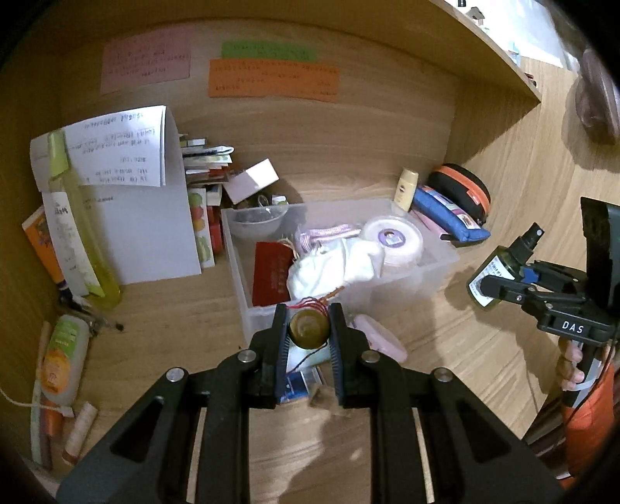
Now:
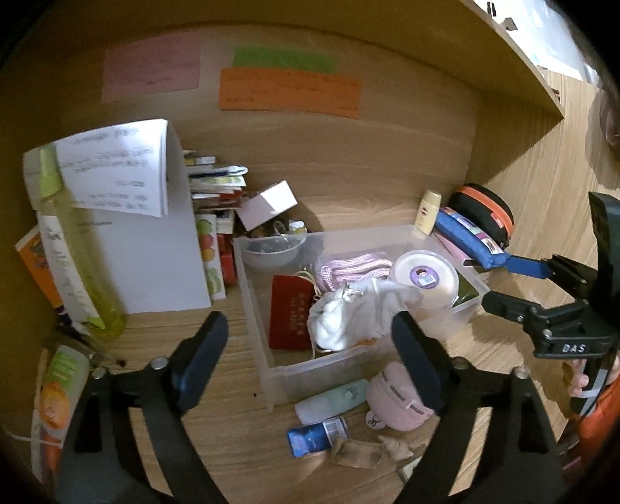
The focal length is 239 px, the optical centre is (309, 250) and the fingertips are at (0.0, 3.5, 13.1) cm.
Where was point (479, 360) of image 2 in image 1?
[454, 323]
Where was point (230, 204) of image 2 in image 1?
[218, 179]
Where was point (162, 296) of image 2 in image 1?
[157, 264]
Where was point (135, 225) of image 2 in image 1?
[134, 199]
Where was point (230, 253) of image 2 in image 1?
[218, 223]
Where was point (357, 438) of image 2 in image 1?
[331, 385]
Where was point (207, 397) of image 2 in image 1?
[199, 350]
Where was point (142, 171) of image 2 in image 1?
[144, 149]
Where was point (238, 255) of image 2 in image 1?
[225, 224]
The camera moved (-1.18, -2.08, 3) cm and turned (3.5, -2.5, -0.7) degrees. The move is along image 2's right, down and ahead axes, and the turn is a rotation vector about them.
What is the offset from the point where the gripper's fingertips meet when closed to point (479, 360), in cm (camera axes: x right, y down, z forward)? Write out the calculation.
Match in image 1: (454, 323)
Lens distortion: too large to triangulate
Estimated depth: about 21.3 cm
Right of the camera: about 20.6 cm
Down from the camera: about 13.3 cm
Offset = (right, down, depth) - fingertips = (20.6, 13.3, 21.3) - (0.0, 3.5, 13.1) = (20.6, 9.8, 8.2) cm
If I closed now, would that point be between the fingertips? no
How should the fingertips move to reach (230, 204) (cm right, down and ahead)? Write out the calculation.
Match in image 1: (218, 179)
Lens distortion: small
Corrected for the turn = (218, 179) rotated by (-3.5, 2.5, 0.7) degrees = (232, 195)
Parallax in y = 195 - 204 = -9 px, too small to triangulate
Estimated depth: about 23.6 cm
Right of the camera: about -8.2 cm
Down from the camera: about -4.8 cm
Offset = (right, down, depth) - fingertips = (-8.2, -4.8, 23.6) - (0.0, 3.5, 13.1) = (-8.2, -8.3, 10.5) cm
If I closed now, would that point be between the fingertips? no
